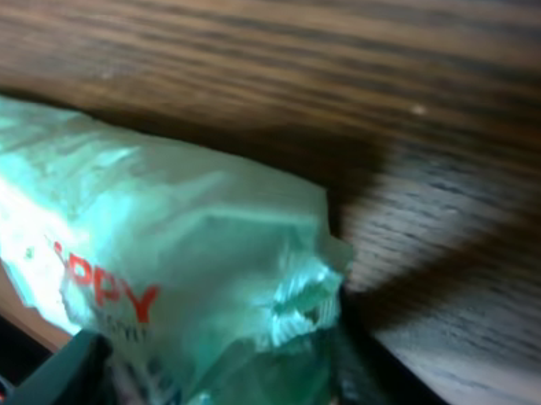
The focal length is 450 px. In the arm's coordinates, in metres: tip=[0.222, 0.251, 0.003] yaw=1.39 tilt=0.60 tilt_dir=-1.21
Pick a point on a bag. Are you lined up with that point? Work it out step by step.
Bag: pixel (168, 249)
Where the gripper would land, going straight down: (270, 286)
Offset right in the picture: about -0.007 m
Offset up in the picture: about 0.034 m
Picture right, in the arm's axes = (cos(yaw), sin(yaw)) = (cos(1.39), sin(1.39)) = (0.180, 0.984)
Picture up, in the arm's axes = (-sin(yaw), cos(yaw)) = (-0.984, 0.180)
Move = offset right * picture right + offset up * picture up = -0.007 * (0.180, 0.984) + 0.034 * (-0.984, 0.180) = (-0.035, -0.001) m
Goal = tip + move = (0.222, 0.251) + (-0.035, -0.001) = (0.187, 0.250) m
Distance to move = sqrt((-0.035)^2 + (-0.001)^2) = 0.035 m
Lined up (within 0.02 m)? 0.035 >= 0.02, so no
